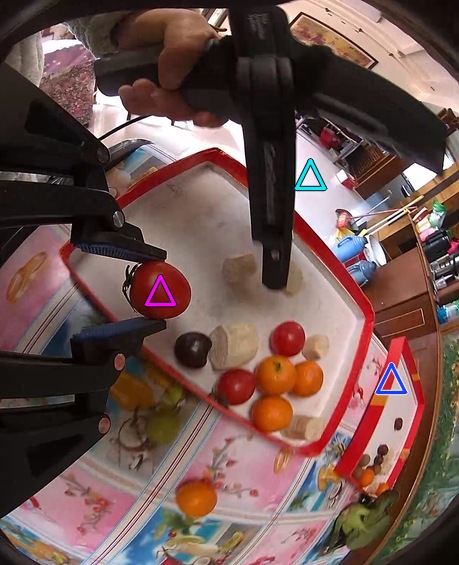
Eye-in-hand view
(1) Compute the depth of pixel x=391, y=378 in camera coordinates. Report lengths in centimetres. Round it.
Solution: 24 centimeters
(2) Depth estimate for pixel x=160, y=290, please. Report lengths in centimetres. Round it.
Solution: 10 centimeters
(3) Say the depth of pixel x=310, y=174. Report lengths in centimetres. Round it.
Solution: 206 centimeters
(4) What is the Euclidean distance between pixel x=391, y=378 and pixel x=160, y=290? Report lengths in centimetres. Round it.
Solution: 36 centimeters
